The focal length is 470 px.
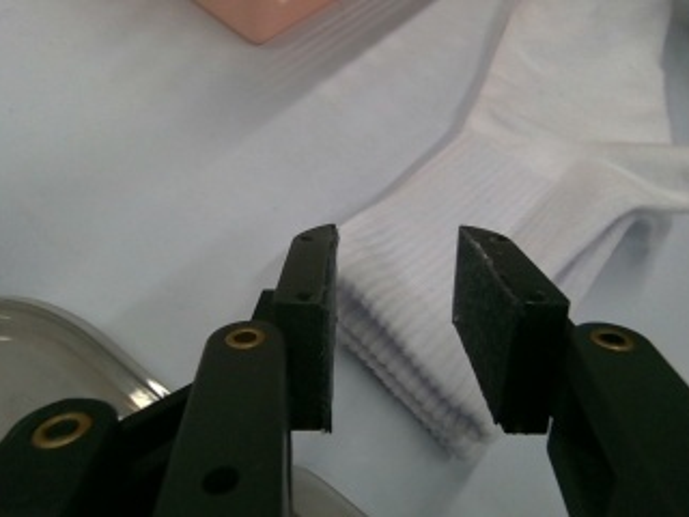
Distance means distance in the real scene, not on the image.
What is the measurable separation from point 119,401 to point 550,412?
0.103 m

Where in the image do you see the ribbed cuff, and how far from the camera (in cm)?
(412,324), 12.7 cm

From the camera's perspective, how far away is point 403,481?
0.414 feet

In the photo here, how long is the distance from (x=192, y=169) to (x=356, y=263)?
0.068 metres

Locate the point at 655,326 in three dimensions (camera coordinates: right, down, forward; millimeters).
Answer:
(112, 24, 166)

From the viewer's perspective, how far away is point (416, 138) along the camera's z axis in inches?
7.26

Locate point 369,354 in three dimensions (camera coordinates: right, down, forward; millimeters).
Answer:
(7, 26, 128)

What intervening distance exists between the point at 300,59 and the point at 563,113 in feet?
0.381

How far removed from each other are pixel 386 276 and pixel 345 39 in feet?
0.404

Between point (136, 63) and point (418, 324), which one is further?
point (136, 63)

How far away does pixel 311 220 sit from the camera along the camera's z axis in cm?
15.8

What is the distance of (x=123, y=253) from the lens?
14.0 cm

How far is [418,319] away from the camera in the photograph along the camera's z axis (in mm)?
129

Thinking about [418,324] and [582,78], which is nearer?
[418,324]

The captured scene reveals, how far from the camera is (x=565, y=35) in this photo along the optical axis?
0.224 metres

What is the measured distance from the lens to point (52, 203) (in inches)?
5.63

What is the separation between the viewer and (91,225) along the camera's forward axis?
0.467 feet

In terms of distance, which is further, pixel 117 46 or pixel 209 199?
pixel 117 46
